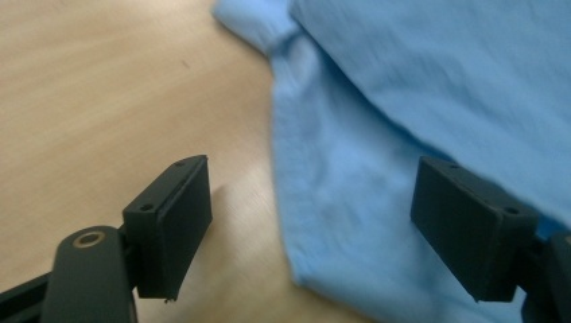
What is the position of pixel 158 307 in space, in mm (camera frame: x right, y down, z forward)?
(-43, 50, 99)

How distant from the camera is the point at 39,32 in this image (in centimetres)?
14.3

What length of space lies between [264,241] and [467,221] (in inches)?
2.58

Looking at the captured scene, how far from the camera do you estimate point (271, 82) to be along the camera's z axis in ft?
0.442

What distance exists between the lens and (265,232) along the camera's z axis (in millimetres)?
109

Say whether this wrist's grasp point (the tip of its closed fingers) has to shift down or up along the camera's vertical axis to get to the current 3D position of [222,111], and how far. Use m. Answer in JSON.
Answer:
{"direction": "up", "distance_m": 0.030}

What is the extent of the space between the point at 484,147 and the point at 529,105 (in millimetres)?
33

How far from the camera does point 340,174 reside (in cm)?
10.1

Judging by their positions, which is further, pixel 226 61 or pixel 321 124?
pixel 226 61

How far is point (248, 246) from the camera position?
10.7cm

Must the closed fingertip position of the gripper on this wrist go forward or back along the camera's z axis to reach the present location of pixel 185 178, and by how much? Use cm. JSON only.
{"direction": "back", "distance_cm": 3.5}

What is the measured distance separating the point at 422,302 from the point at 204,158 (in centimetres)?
7.8

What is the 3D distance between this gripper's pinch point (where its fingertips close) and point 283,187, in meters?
0.011

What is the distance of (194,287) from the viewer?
0.332 ft

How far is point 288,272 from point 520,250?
0.067m

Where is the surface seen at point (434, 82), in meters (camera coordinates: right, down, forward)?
(0.062, -0.033, 0.122)

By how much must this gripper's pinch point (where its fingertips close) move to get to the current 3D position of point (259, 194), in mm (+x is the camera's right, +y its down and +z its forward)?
(-20, 5, 1)

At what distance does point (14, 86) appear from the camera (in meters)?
0.130

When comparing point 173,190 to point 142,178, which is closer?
point 173,190

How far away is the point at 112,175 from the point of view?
0.116m

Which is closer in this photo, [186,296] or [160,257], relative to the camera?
[160,257]

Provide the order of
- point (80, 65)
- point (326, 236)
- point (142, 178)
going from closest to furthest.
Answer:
point (326, 236) → point (142, 178) → point (80, 65)

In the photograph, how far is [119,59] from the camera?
13.8 centimetres

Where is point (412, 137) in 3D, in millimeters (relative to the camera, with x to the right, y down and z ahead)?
(49, -9, 111)

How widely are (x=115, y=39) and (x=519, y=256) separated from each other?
17.6 cm

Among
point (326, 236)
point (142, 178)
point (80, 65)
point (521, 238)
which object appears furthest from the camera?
point (80, 65)

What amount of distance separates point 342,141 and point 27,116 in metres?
0.134
